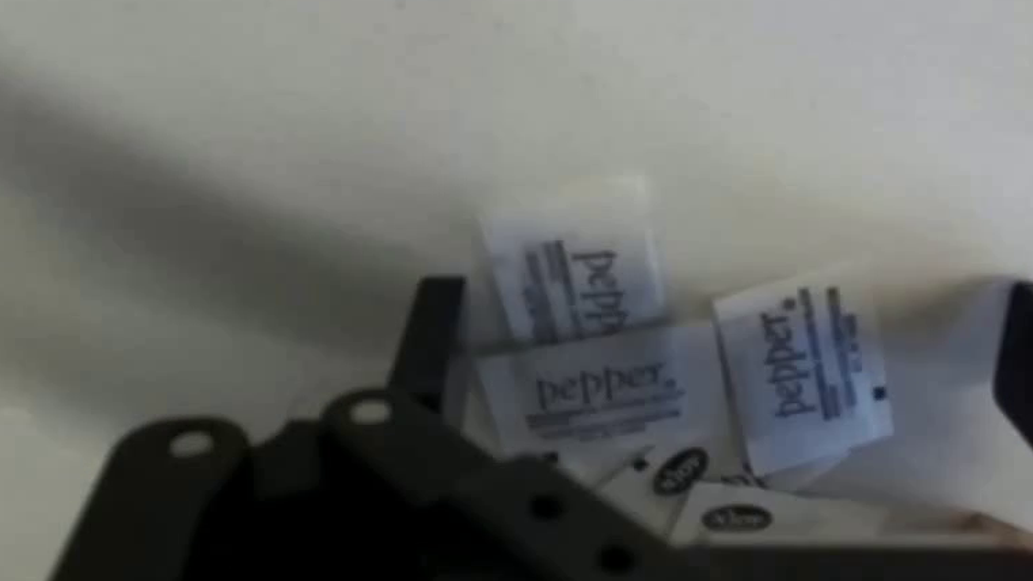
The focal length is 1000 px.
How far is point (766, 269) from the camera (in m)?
0.157
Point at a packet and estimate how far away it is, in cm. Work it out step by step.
Position in the image: (569, 243)
Edges: (494, 280), (654, 247)
Span in the image = √((654 - 494)² + (280 - 247)²) = 163 px
Actual span ≈ 2.6 cm
Distance = focal length · actual span / span in the image = 1000 · 2.6 / 163 = 16.0 cm
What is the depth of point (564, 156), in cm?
14.7
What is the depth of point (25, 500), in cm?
17.9
